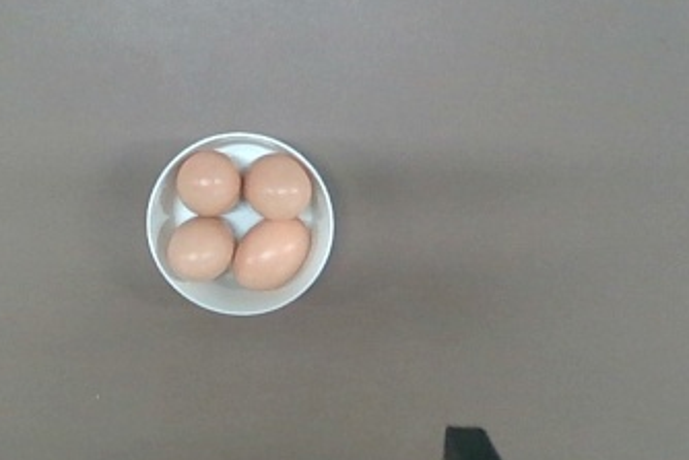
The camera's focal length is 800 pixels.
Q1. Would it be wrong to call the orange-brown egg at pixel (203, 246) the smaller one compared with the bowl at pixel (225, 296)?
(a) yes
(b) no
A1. b

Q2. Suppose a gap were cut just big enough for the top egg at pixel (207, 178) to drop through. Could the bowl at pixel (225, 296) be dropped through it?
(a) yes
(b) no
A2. b

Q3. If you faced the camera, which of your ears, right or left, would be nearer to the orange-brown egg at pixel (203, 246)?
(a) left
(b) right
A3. b

